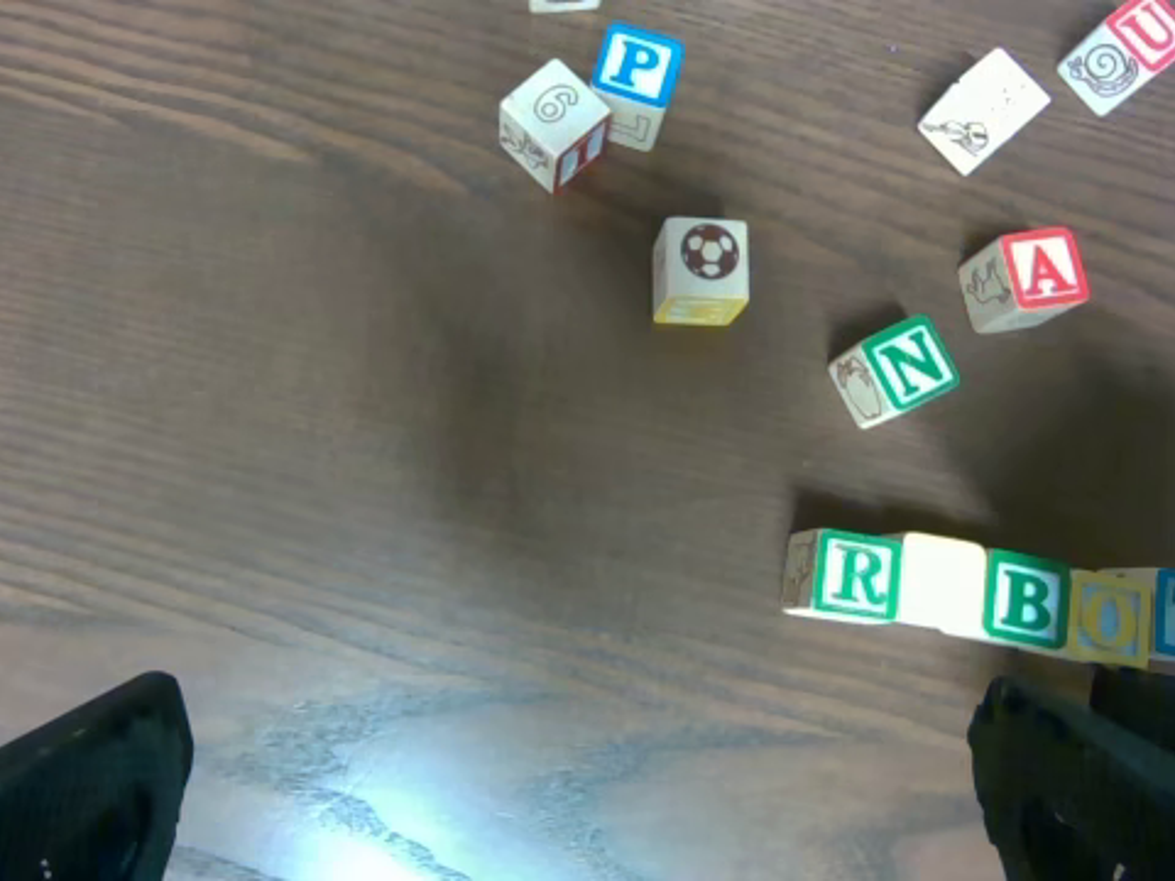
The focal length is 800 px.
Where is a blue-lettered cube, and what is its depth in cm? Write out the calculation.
Location: (642, 52)
Opposite edges: (593, 75), (670, 98)
Size in pixels = sqrt((670 - 593)^2 + (98 - 75)^2) = 80 px
Physical size ≈ 3.0 cm
Distance = focal length * physical size / size in pixels = 800 * 3.0 / 80 = 30.0 cm
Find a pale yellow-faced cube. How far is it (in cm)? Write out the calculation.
Location: (701, 245)
Opposite edges: (701, 219), (701, 324)
Size in pixels = 324 - 219 = 105 px
Physical size ≈ 3.8 cm
Distance = focal length * physical size / size in pixels = 800 * 3.8 / 105 = 29.0 cm
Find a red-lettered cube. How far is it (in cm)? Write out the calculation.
Location: (1022, 280)
Opposite edges: (1009, 237), (1036, 323)
Size in pixels = sqrt((1036 - 1009)^2 + (323 - 237)^2) = 90 px
Physical size ≈ 3.4 cm
Distance = focal length * physical size / size in pixels = 800 * 3.4 / 90 = 30.2 cm
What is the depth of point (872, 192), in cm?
32.8
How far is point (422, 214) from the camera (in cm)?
30.9
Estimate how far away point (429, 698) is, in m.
0.28
